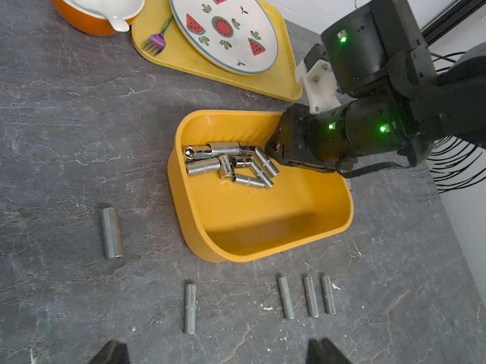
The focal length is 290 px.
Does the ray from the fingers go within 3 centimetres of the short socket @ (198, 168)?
no
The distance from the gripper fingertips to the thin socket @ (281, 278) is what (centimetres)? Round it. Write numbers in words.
twenty-nine centimetres
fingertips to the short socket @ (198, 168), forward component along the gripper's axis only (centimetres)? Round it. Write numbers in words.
twenty-seven centimetres
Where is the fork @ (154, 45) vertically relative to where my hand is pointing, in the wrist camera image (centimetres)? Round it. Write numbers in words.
seven centimetres up
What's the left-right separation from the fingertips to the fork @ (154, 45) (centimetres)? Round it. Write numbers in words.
nine centimetres to the left
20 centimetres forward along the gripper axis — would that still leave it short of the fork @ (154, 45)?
yes
